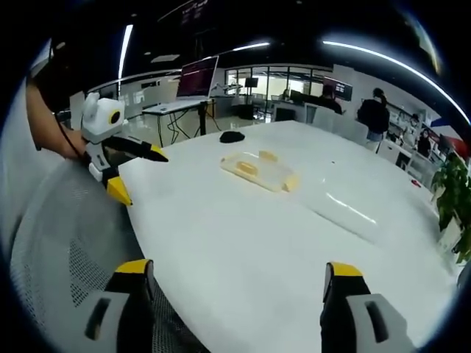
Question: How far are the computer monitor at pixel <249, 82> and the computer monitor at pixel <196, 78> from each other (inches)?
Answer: 183 inches

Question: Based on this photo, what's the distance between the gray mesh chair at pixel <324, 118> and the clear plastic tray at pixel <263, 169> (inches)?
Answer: 37 inches

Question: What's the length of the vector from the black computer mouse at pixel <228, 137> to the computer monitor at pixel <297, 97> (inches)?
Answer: 157 inches

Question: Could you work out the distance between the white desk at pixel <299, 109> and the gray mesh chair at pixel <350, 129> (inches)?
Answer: 119 inches

